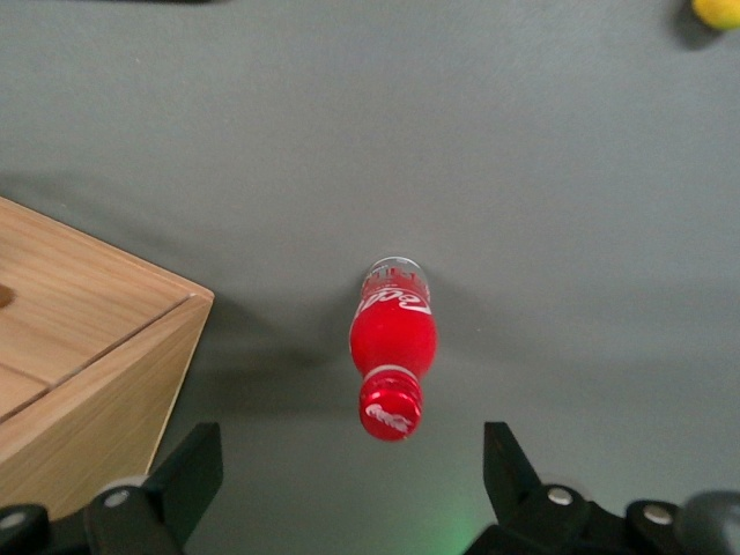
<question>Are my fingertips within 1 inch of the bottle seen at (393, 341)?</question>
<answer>Nope</answer>
